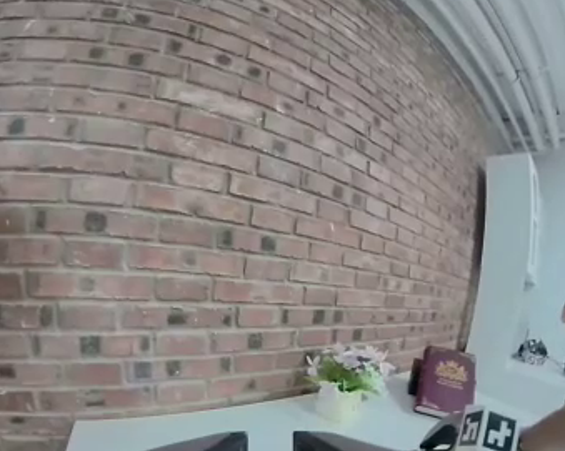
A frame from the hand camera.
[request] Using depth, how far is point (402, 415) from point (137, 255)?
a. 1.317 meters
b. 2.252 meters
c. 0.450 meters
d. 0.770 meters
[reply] d.
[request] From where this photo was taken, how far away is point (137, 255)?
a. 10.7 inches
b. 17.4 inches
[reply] b.
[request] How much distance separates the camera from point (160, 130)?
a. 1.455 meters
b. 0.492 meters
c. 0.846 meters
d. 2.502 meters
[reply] b.
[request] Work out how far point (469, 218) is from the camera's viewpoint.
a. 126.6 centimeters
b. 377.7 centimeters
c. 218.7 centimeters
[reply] a.
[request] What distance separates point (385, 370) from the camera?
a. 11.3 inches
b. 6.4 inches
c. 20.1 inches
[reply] c.
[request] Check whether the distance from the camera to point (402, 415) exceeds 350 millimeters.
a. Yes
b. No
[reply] a.
